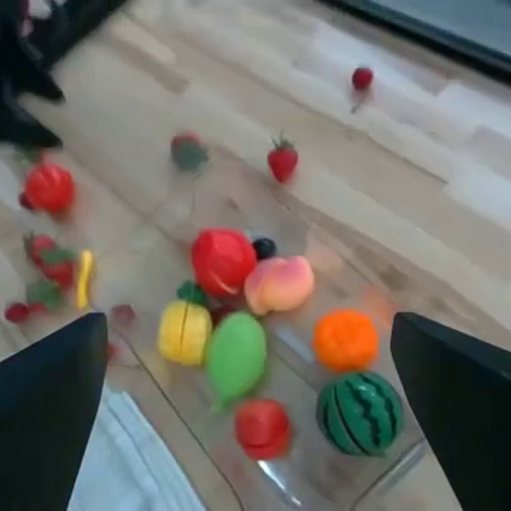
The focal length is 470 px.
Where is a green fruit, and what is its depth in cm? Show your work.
Position in the image: (236, 362)
Opposite edges: (237, 312), (237, 398)
Size in the image = 398 - 312 = 86 px
Real size ~ 7.0 cm
Depth = focal length * real size / size in the image = 470 * 7.0 / 86 = 38.3 cm
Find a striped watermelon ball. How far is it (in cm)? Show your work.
Position in the image: (358, 405)
Opposite edges: (317, 413), (402, 413)
Size in the image = 402 - 317 = 85 px
Real size ~ 6.1 cm
Depth = focal length * real size / size in the image = 470 * 6.1 / 85 = 33.7 cm
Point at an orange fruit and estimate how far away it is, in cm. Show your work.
Position in the image: (345, 338)
Opposite edges: (312, 340), (378, 340)
Size in the image = 378 - 312 = 66 px
Real size ~ 5.1 cm
Depth = focal length * real size / size in the image = 470 * 5.1 / 66 = 36.3 cm
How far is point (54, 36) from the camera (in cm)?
65.5
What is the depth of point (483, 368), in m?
0.08
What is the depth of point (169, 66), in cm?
59.8
